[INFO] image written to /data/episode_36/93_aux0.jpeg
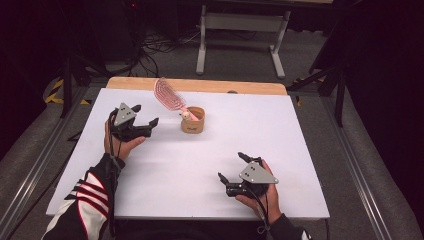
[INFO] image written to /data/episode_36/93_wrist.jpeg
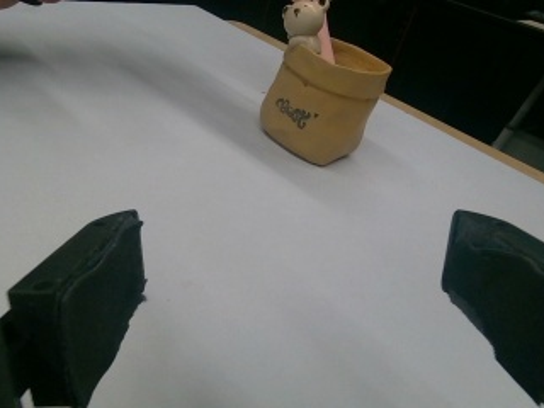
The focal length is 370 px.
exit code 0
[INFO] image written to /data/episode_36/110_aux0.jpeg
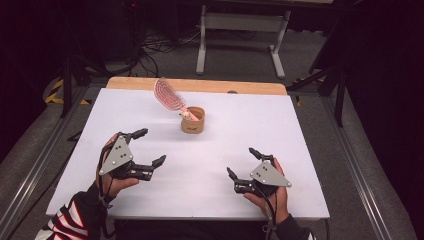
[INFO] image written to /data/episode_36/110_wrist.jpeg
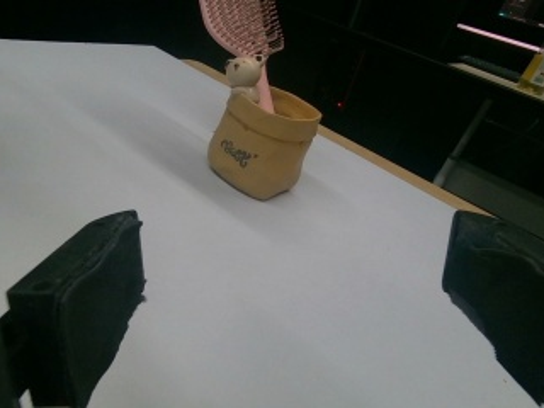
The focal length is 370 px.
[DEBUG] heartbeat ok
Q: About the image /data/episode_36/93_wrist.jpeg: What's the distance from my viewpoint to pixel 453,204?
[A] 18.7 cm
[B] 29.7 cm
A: B
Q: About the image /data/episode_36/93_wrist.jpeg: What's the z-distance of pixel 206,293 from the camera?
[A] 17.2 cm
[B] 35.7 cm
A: A
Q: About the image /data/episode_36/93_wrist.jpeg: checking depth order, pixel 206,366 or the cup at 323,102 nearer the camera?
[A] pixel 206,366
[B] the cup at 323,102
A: A
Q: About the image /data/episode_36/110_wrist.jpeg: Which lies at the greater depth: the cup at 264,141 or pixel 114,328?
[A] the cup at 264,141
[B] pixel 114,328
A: A
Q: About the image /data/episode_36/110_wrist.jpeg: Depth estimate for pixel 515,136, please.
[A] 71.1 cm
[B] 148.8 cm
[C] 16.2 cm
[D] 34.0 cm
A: B
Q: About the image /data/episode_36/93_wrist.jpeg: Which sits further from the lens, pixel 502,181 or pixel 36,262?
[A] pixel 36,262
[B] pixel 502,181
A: B
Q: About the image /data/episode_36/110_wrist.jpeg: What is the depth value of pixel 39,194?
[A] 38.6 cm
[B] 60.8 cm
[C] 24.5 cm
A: C
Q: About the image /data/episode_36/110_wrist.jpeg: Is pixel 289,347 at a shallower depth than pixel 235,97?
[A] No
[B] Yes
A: B
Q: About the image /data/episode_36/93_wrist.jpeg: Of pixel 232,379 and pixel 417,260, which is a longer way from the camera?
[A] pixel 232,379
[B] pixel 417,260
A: B
